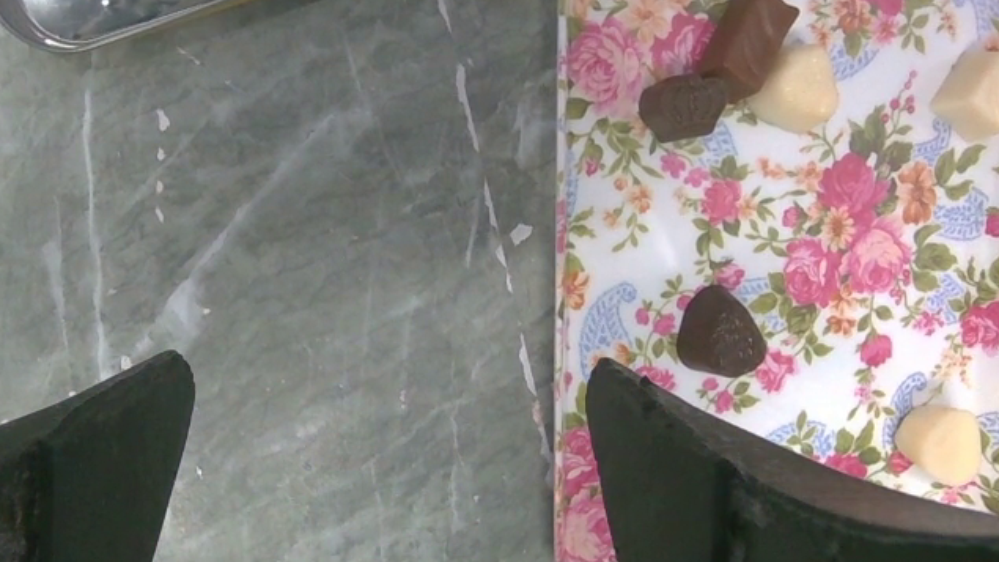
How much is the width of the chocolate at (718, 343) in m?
0.032 m

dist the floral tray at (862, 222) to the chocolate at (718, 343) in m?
0.086 m

